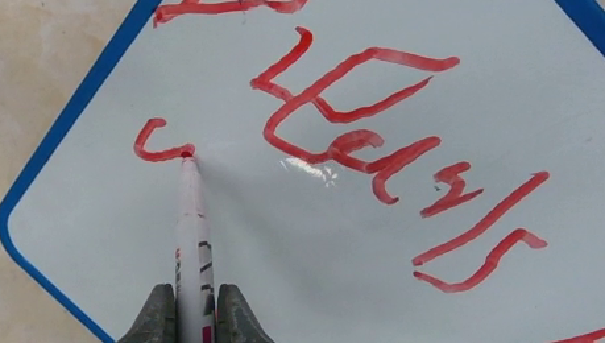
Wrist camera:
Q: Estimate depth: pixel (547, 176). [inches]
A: approximately 6.4 inches
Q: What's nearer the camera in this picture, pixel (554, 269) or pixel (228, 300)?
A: pixel (228, 300)
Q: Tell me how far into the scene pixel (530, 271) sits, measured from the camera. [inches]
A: approximately 7.0 inches
